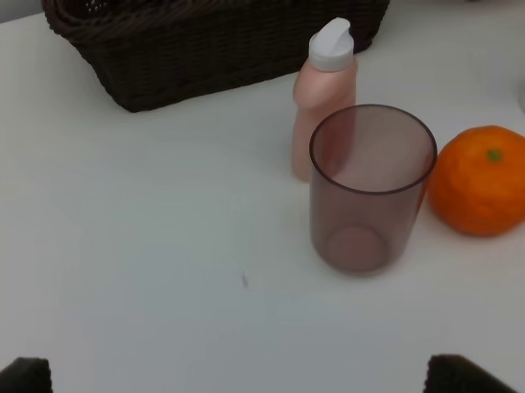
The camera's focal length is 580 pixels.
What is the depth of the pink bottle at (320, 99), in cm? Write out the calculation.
True span ≈ 4.4 cm
Edge pixels: (292, 98), (355, 101)
Span in pixels = √((355 - 292)² + (101 - 98)²) = 63 px
Depth = focal length × true span / span in pixels = 580 × 4.4 / 63 = 40.5 cm
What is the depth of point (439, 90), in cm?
49.9
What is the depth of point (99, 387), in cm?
36.5
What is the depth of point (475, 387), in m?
0.096
